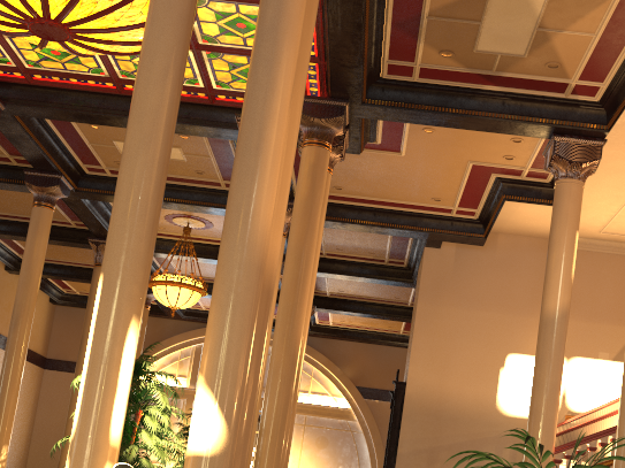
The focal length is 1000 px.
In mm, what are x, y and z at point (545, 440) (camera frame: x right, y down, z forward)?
(2807, 2457, 11660)

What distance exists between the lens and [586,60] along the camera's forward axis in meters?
11.3

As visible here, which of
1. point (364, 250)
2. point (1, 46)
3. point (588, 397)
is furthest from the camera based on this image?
point (364, 250)

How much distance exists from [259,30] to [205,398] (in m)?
2.76

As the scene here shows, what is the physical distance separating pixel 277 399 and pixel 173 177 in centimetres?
669

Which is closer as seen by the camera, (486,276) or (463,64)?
(463,64)

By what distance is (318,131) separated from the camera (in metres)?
12.5

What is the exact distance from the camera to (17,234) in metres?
21.6

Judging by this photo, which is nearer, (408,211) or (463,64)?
(463,64)

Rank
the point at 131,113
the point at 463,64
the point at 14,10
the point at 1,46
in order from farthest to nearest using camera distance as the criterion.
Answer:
the point at 1,46, the point at 463,64, the point at 14,10, the point at 131,113

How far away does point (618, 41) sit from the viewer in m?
10.8

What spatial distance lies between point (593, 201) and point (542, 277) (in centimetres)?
239

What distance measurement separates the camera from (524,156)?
46.8 ft

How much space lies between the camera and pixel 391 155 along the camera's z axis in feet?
48.9

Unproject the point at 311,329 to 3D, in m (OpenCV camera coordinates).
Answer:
(0.02, 2.74, 28.45)

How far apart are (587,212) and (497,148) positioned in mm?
3169

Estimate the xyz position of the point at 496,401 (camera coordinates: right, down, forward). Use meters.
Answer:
(3.30, 2.96, 17.37)

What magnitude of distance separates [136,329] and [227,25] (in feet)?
17.8

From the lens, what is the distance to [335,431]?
1113 inches

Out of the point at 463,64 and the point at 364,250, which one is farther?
the point at 364,250

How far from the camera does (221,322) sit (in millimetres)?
7014

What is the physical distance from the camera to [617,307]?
17.5 meters

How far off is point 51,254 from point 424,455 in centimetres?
1152
